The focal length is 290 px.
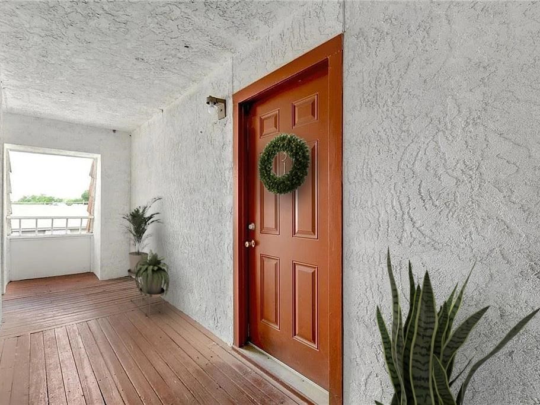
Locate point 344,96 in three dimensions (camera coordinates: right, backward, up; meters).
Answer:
(0.41, -1.64, 0.59)

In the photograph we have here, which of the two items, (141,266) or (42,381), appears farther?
(141,266)

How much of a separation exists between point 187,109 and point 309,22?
181cm

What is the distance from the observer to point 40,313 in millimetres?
3158

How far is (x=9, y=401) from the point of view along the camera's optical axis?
5.71 ft

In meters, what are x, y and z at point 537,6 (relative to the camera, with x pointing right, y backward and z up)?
(0.94, -1.05, 0.69)

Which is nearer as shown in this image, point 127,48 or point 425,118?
point 425,118

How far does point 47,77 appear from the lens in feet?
9.26

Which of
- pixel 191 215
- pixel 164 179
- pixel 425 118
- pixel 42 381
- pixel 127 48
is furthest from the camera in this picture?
pixel 164 179

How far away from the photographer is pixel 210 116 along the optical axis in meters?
2.81

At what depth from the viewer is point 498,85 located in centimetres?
113

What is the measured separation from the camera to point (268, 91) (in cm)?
218

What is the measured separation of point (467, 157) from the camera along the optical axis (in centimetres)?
120

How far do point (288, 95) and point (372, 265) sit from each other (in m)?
1.32

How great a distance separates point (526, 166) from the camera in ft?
3.50

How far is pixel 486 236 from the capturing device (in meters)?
1.15

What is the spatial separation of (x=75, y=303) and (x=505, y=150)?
14.0ft

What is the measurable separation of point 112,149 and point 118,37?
2999 mm

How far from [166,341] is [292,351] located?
3.88ft

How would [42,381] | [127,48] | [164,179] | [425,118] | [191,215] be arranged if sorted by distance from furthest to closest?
[164,179]
[191,215]
[127,48]
[42,381]
[425,118]

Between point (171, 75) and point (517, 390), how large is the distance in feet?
10.5

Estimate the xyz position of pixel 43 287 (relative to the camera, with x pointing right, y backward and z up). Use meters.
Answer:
(-3.31, -4.14, -1.24)

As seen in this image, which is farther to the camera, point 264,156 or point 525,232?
point 264,156
